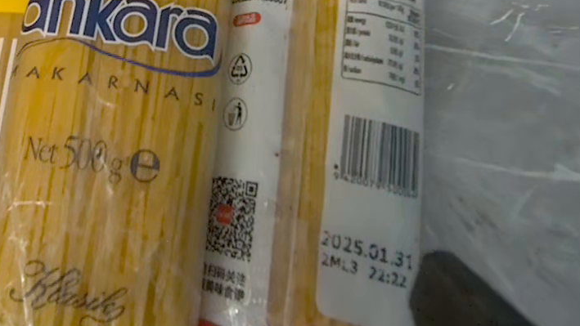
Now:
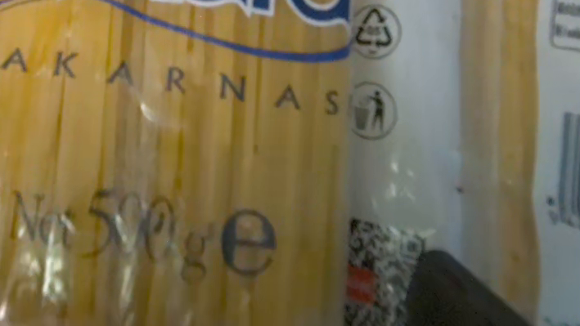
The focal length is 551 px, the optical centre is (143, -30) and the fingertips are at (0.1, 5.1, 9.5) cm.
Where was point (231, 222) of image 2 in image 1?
[136, 155]
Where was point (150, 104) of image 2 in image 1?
[99, 94]
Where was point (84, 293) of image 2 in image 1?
[59, 186]
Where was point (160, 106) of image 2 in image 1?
[104, 95]
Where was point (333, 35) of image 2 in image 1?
[202, 63]
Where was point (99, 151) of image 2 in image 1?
[72, 117]
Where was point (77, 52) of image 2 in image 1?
[64, 67]
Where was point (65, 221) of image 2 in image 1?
[52, 150]
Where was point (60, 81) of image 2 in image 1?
[54, 82]
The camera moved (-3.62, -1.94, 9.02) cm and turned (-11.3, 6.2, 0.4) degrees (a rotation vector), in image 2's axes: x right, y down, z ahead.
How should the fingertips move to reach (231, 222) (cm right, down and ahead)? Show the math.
Same point in image 1: (136, 155)
Lens distortion: small
Without the rotation = (136, 155) rotated by (11.3, -6.2, -0.4) degrees = (78, 41)
Parallax in y = 41 - 222 = -181 px
Pixels from centre = 41 - (-30) = 71 px
Depth = (focal length · move down - pixels from centre · move ahead) / parallax = (551 · (-1.94) - 71 · 9.02) / (-181) = (-1068.94 - 640.42) / (-181) = -1709.36 / (-181) = 9.4 cm
Right of the camera ≈ 1.5 cm
Down from the camera ≈ 4.1 cm
Offset = (right, down, depth) - fingertips = (1.5, 4.1, 9.4) - (0.1, 5.1, 9.5) = (1.4, -1.0, -0.1) cm
Would closing now pinch that exact spot? yes
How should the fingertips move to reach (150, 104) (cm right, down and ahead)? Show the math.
Same point in image 1: (99, 94)
Lens distortion: small
Without the rotation = (99, 94) rotated by (11.3, -6.2, -0.4) degrees = (40, -15)
Parallax in y = -15 - 104 = -119 px
Pixels from centre = -15 - (-30) = 15 px
Depth = (focal length · move down - pixels from centre · move ahead) / parallax = (551 · (-1.94) - 15 · 9.02) / (-119) = (-1068.94 - 135.3) / (-119) = -1204.24 / (-119) = 10.1 cm
Right of the camera ≈ 0.1 cm
Down from the camera ≈ 2.3 cm
Offset = (right, down, depth) - fingertips = (0.1, 2.3, 10.1) - (0.1, 5.1, 9.5) = (0.0, -2.8, 0.6) cm
Would closing now pinch that exact spot? no
